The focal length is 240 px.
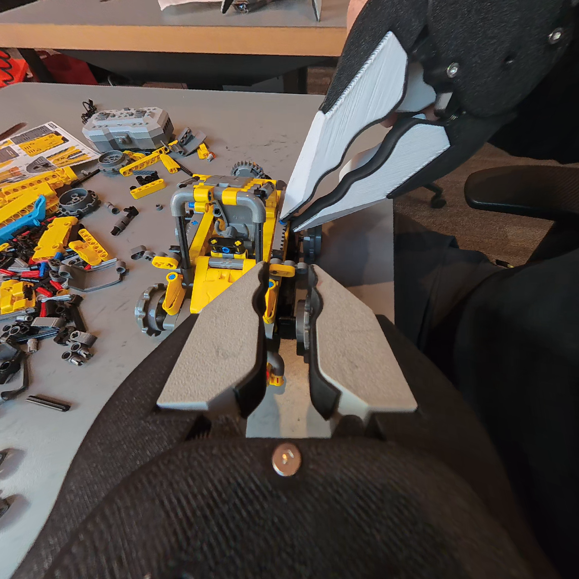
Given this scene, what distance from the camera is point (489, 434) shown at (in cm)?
16.4

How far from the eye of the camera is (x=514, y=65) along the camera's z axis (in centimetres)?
11.3

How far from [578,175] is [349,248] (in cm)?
35.3

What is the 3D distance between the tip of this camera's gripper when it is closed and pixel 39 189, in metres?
0.32

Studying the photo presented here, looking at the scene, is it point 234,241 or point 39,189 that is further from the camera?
point 39,189

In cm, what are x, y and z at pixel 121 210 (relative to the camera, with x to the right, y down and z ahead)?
(-19.0, -8.9, 27.5)

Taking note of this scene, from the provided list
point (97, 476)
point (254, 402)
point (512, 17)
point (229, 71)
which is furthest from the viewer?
point (229, 71)

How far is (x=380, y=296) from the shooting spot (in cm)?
20.6

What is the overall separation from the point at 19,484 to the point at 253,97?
1.753 ft

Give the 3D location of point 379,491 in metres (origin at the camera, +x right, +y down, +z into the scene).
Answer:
(0.017, 0.038, 0.045)

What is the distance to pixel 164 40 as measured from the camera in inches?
15.56

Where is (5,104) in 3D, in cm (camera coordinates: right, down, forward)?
(-52.1, -34.1, 44.6)

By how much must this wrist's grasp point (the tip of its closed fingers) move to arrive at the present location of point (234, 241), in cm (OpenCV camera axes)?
(-3.6, -1.6, 0.6)

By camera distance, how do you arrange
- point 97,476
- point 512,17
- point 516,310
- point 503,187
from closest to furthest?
point 97,476, point 512,17, point 516,310, point 503,187

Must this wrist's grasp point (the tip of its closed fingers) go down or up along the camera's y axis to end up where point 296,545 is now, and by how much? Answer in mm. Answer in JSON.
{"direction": "down", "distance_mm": 57}

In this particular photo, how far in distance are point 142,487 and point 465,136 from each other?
195mm

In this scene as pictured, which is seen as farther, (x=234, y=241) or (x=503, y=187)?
(x=503, y=187)

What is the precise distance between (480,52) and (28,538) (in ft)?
1.10

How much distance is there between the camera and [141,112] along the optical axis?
0.32 metres

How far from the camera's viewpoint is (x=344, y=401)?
6.6 centimetres

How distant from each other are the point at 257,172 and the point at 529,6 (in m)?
0.17

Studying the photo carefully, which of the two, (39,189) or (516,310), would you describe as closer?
(516,310)

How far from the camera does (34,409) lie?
6.63 inches

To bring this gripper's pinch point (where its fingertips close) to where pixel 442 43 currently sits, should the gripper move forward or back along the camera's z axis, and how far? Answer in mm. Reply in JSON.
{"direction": "back", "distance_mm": 43}

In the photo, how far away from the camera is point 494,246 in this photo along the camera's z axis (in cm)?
106.5

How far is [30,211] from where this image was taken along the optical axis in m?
0.27

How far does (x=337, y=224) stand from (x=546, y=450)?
8.56 inches
